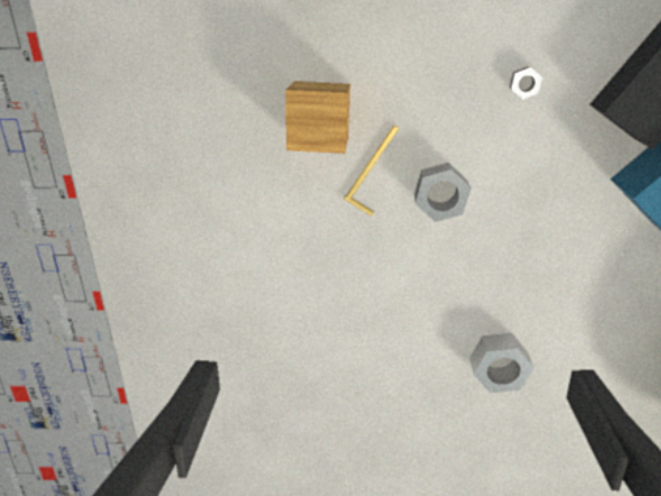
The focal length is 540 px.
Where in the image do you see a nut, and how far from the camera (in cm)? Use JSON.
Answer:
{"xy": [448, 205], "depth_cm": 35.7}

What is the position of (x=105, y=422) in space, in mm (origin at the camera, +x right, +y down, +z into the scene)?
(-572, 444, 1413)

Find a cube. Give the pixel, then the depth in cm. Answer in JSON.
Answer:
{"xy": [318, 116], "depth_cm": 31.4}

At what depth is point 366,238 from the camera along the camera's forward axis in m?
0.383

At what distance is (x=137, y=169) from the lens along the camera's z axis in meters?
0.376

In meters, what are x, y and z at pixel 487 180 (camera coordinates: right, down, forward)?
(0.105, -0.045, 0.358)

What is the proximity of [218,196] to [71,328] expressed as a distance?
1078 mm

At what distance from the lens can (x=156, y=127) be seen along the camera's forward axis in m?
0.362

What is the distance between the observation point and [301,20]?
326 mm

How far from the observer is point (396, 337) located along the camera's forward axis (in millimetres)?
417

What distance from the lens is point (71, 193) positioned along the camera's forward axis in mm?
1145

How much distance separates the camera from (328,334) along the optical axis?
1.382 feet

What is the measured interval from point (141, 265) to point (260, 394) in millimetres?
143

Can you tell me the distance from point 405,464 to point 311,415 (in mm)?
95

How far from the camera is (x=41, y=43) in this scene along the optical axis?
0.346 metres

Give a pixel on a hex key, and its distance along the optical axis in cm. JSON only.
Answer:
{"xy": [367, 170], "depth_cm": 35.8}
